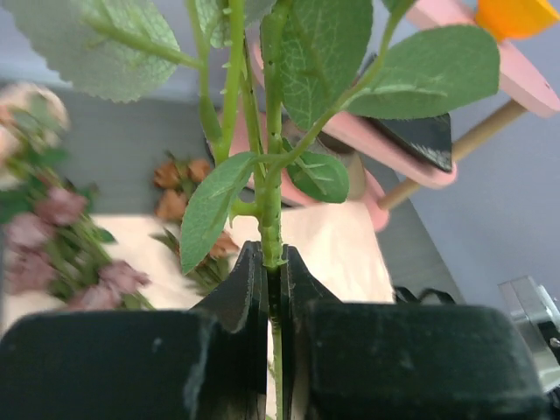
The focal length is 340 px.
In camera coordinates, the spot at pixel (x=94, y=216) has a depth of 436 mm.
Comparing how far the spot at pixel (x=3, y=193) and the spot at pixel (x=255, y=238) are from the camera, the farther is the spot at pixel (x=255, y=238).
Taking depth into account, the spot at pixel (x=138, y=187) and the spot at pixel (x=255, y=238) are 188 mm apart.
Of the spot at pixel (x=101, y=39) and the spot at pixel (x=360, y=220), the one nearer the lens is the spot at pixel (x=101, y=39).
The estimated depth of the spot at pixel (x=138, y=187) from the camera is 488 mm.
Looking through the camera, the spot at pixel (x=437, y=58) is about 80 mm away.
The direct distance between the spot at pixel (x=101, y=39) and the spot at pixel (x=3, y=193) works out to 418 mm.
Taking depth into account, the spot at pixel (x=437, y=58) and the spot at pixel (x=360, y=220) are 552 mm apart.
